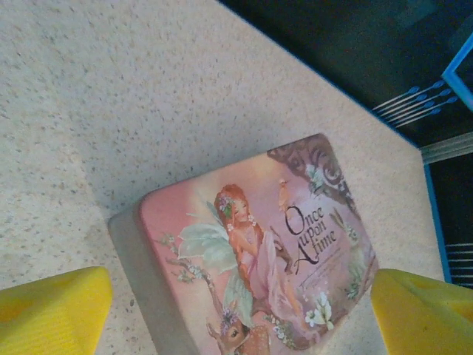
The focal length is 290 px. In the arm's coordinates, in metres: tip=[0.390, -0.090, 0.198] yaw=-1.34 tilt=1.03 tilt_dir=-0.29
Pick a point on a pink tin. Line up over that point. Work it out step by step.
Pink tin: at (251, 251)
Where the gripper would land: (95, 284)
Error right in the image ≈ 0.091 m
Error up in the image ≈ 0.025 m
Image right, in the arm's axes = (cos(yaw), sin(yaw)) = (cos(-1.34), sin(-1.34)) = (0.229, -0.973)
Image up, in the arm's axes = (-sin(yaw), cos(yaw)) = (0.973, 0.229)
Move = error right × image right + error up × image up = 0.091 × (0.229, -0.973) + 0.025 × (0.973, 0.229) = (0.045, -0.083) m
New position = tip + move = (0.390, -0.090) + (0.045, -0.083) = (0.435, -0.173) m
Length of the move = √(0.045² + (-0.083)²) = 0.094 m
Lined up to begin with (within 0.02 m)? 0.094 ≥ 0.02, so no
